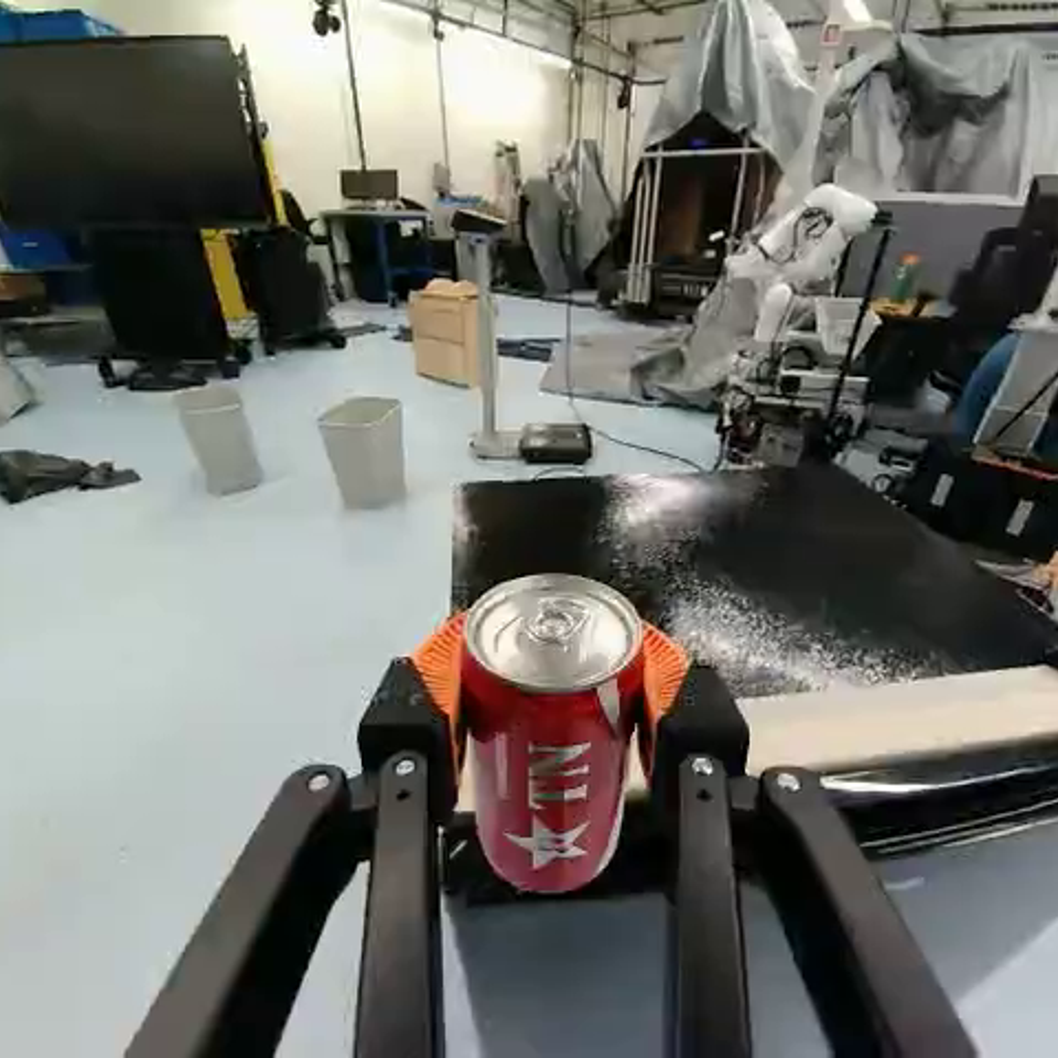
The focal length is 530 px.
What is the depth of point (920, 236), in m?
3.10
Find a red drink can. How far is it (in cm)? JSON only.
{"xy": [541, 776], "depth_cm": 16.9}
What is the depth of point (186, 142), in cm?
282.7
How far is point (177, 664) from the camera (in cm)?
139.9
